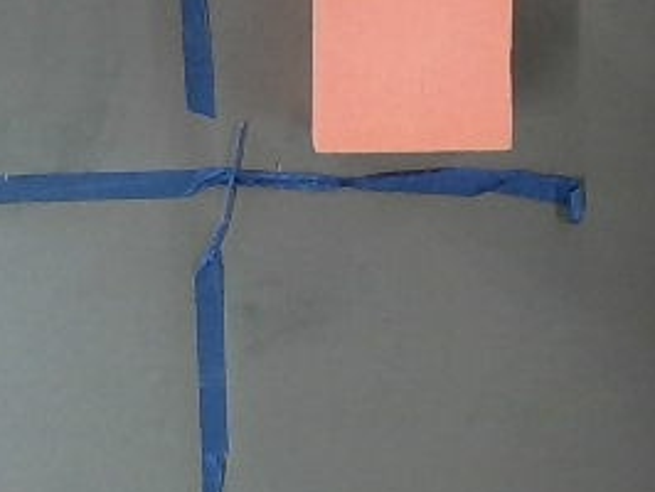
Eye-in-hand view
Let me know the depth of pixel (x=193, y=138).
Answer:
Around 0.40 m.
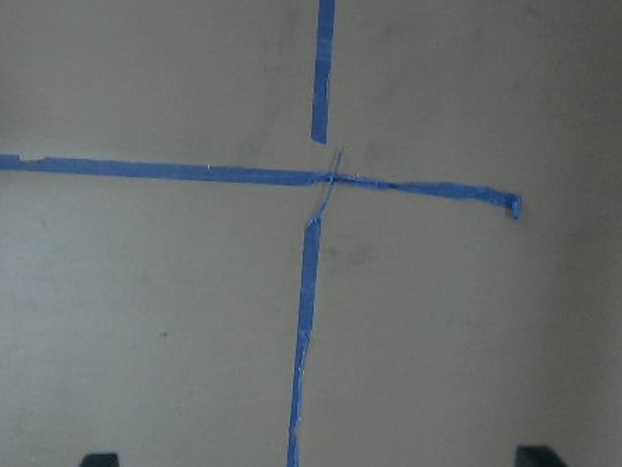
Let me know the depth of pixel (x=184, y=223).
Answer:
Around 0.41 m.
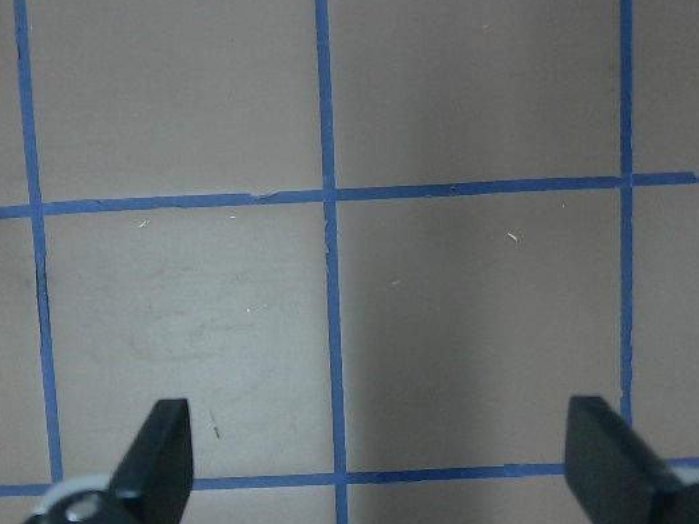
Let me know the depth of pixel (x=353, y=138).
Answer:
Around 0.50 m.
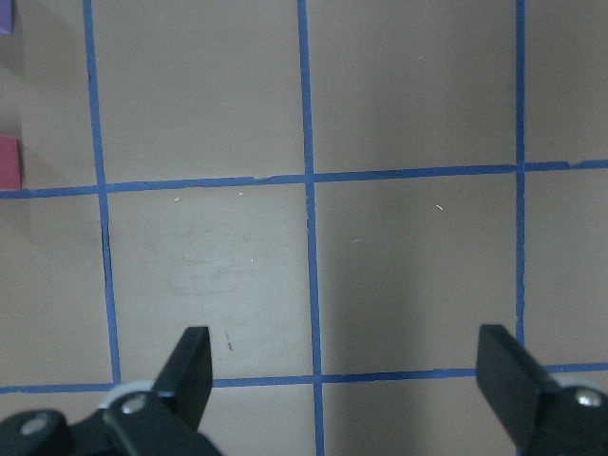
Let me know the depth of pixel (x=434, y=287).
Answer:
Around 0.52 m.
